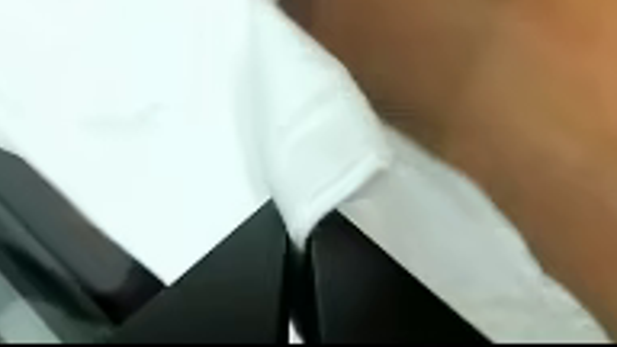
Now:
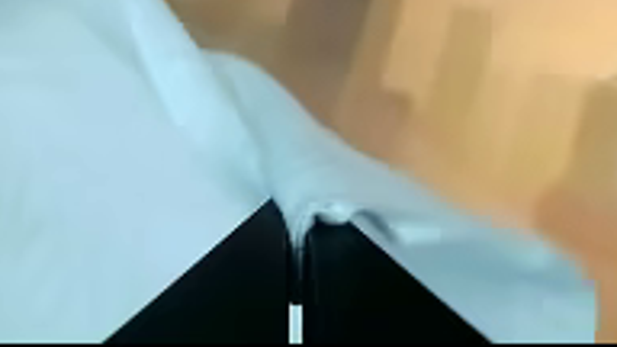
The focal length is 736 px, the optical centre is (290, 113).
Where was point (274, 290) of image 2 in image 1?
on the gripper
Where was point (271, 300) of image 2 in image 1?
on the gripper
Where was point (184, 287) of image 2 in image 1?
on the gripper
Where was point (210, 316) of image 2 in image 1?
on the gripper
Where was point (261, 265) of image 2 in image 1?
on the gripper
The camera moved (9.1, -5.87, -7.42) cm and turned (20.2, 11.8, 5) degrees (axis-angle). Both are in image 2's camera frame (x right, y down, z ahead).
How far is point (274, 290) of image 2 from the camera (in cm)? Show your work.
Match in image 1: it moves with the camera, so can't triangulate
Depth ≈ 14.5 cm
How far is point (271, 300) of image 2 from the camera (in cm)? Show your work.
Match in image 1: it moves with the camera, so can't triangulate
Depth ≈ 13.6 cm
